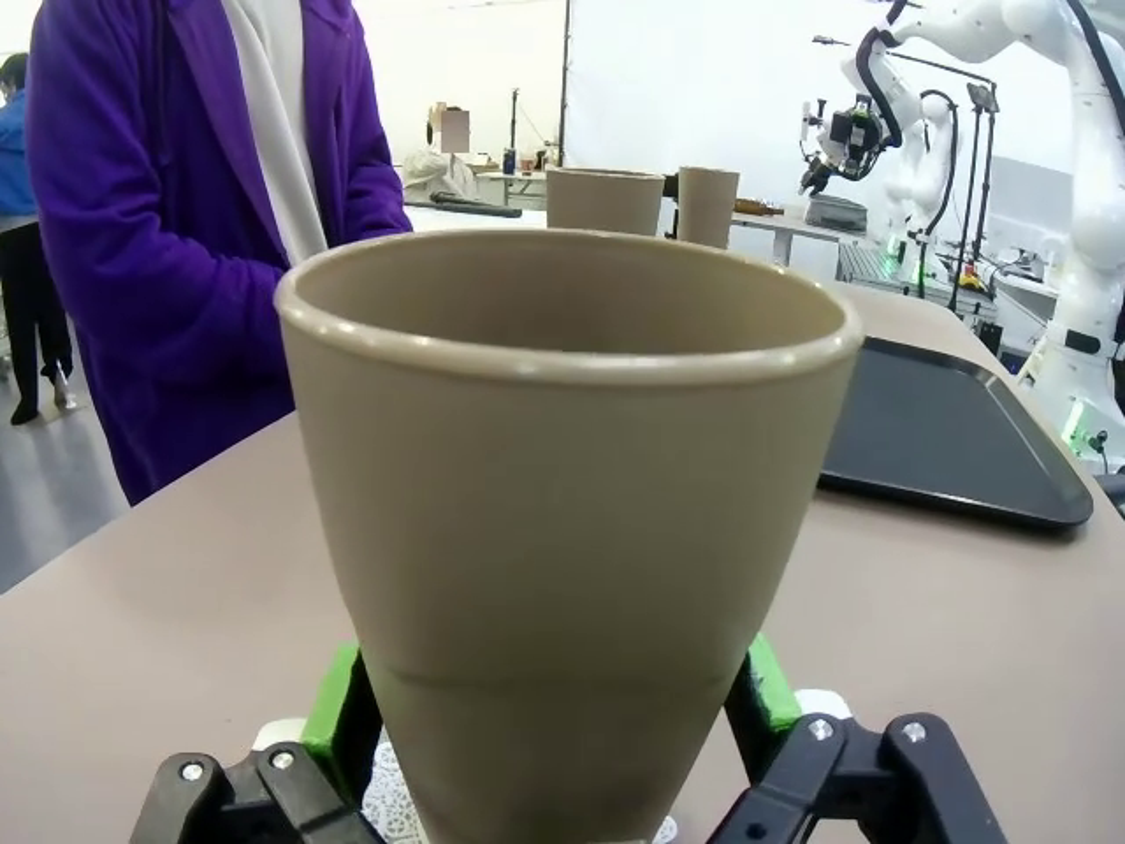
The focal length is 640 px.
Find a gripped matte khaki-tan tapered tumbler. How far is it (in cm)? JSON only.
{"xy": [549, 417], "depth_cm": 5.9}
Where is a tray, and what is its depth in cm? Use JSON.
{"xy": [936, 435], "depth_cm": 43.0}
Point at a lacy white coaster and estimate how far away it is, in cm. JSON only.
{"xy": [389, 807], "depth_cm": 16.7}
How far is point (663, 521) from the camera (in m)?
0.07
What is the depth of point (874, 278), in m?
2.03
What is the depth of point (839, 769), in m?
0.09
